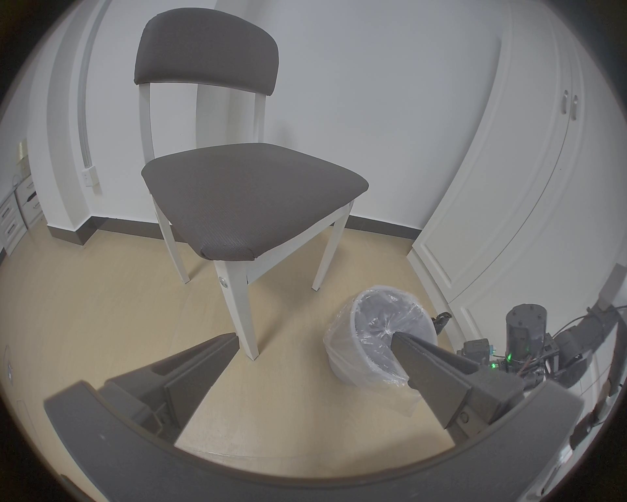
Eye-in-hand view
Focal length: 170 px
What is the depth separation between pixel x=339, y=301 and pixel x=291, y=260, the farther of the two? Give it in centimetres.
About 10.6 centimetres.
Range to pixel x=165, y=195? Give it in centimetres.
About 15.8 centimetres.
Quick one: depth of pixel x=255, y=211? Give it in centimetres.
About 16.0 centimetres.
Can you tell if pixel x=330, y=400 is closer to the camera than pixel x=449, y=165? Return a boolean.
True
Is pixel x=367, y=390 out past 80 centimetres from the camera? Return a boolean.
False
